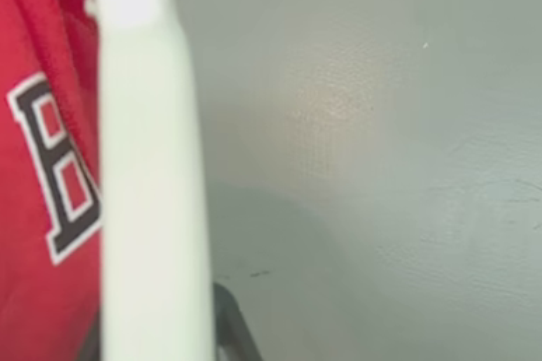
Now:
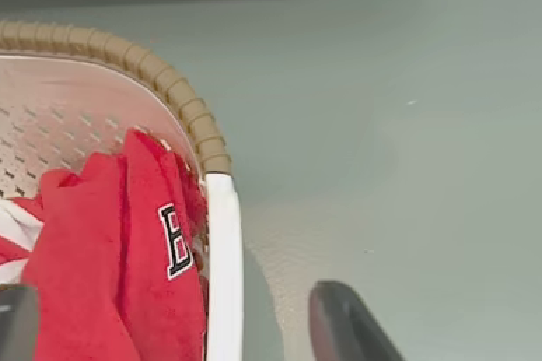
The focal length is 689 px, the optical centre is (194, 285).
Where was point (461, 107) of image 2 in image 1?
out of view
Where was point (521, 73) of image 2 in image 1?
out of view
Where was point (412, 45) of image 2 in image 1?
out of view
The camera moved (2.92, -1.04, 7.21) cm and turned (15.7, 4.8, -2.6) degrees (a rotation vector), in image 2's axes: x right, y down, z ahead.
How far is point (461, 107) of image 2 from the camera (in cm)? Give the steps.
Match in image 1: out of view, so can't triangulate
Estimated depth ≈ 32.8 cm
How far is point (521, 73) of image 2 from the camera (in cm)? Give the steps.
Match in image 1: out of view, so can't triangulate
Estimated depth ≈ 32.9 cm
